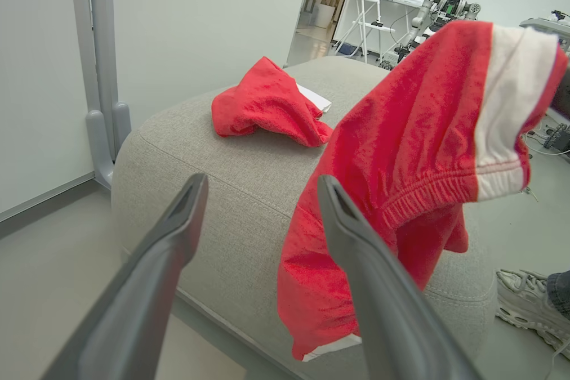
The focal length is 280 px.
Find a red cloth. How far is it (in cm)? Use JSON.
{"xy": [425, 152], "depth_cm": 15.3}
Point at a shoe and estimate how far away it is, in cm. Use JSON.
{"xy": [528, 310], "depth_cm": 62.7}
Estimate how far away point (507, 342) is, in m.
0.587
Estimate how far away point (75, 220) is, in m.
0.634
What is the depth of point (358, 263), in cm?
7.0
